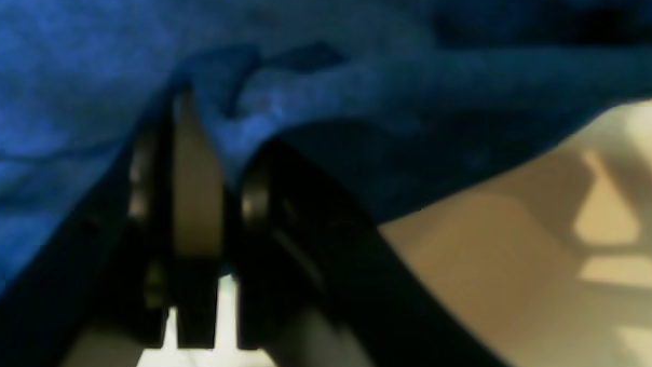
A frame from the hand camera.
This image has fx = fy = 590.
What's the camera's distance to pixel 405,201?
15.9 centimetres.
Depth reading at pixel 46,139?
14.9 centimetres.
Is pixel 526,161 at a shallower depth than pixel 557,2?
No.
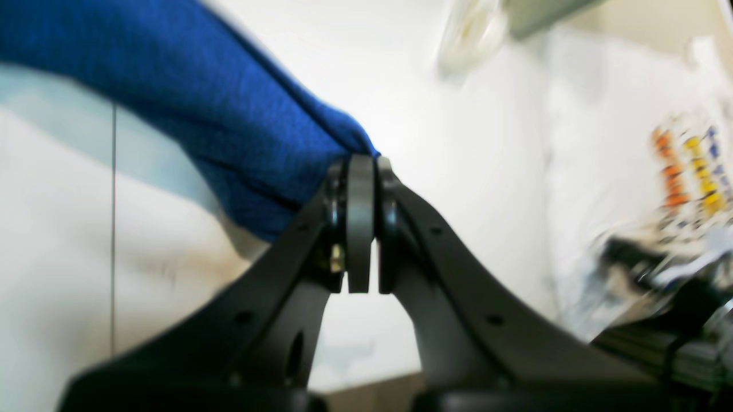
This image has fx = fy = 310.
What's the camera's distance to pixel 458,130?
35.1 centimetres.
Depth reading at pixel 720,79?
63.4 centimetres.
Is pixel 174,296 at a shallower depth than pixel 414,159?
Yes.
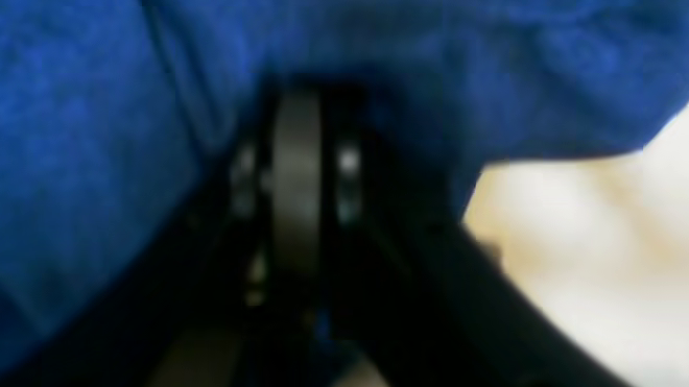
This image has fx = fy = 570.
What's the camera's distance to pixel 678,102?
10.8 centimetres.
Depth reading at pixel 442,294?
7.0 centimetres.
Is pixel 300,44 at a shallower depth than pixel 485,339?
No.
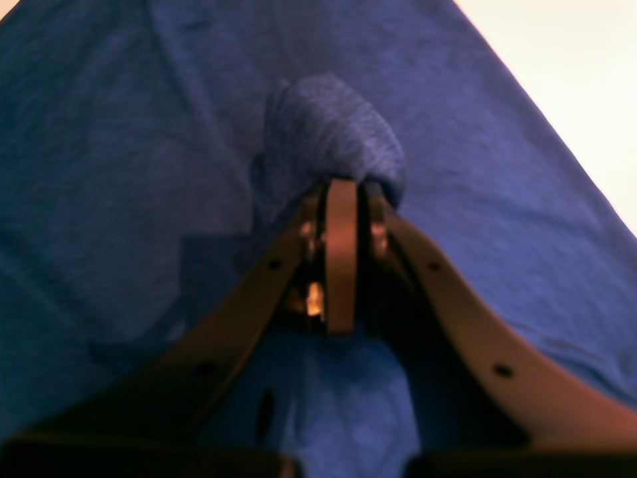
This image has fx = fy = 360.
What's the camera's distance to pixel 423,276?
7.7 centimetres.
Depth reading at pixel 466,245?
21.2 centimetres.
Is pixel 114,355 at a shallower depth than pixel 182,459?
No.
